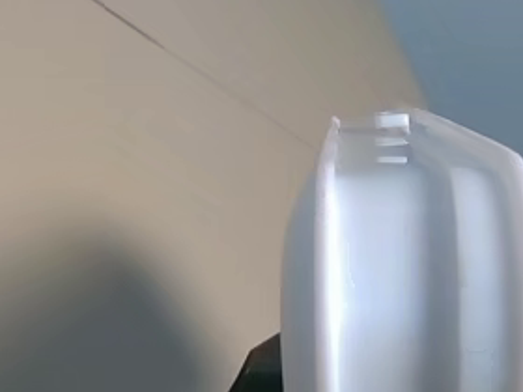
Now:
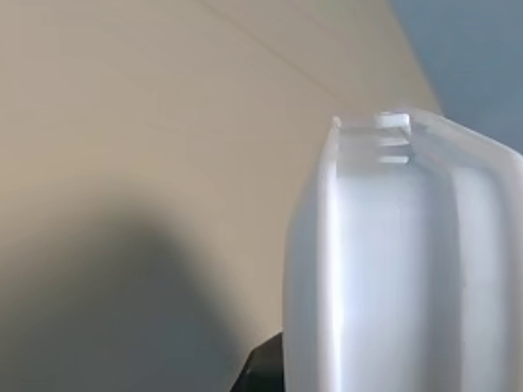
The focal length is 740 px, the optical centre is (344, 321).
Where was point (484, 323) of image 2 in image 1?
moved
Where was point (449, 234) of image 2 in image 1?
moved
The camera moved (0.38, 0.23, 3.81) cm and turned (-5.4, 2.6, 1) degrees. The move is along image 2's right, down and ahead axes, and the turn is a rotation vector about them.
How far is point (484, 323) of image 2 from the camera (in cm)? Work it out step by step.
Same point in image 1: it moved, so can't triangulate
Depth: about 6.9 cm
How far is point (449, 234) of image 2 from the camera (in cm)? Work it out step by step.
Same point in image 1: it moved, so can't triangulate
Depth: about 7.1 cm
